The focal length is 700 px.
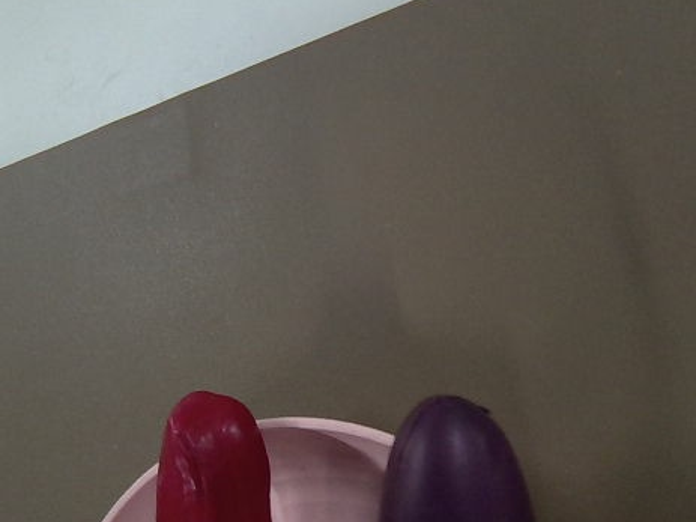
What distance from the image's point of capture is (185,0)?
426mm

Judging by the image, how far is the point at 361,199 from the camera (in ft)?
0.80

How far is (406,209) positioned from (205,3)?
0.817ft

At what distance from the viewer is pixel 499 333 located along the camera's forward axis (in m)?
0.22

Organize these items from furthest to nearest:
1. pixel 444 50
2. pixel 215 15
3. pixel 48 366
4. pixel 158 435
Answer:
pixel 215 15 > pixel 48 366 > pixel 158 435 > pixel 444 50

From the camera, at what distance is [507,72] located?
22.9 centimetres

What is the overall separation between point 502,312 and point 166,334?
5.25 inches

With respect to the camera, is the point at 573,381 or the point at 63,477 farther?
the point at 63,477

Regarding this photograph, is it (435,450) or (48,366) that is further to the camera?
(48,366)

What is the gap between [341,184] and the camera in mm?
249

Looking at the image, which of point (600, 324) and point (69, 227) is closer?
point (600, 324)

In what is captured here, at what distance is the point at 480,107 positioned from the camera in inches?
9.10

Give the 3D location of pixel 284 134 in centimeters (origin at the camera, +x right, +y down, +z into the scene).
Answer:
(-2.4, -4.7, 26.4)

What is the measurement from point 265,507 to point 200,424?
0.03 metres

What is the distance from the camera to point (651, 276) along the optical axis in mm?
200

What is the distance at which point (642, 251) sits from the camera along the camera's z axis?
0.20 metres

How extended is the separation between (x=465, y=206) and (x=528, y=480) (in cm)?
8.7

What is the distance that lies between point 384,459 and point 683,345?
9.0cm

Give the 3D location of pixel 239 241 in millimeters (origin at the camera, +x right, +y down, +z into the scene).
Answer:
(-41, -7, 265)

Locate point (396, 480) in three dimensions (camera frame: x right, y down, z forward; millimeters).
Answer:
(13, 58, 182)

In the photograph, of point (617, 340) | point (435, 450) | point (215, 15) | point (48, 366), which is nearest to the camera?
point (435, 450)

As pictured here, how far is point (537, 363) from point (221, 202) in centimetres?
13.4

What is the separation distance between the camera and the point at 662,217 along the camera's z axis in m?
0.20
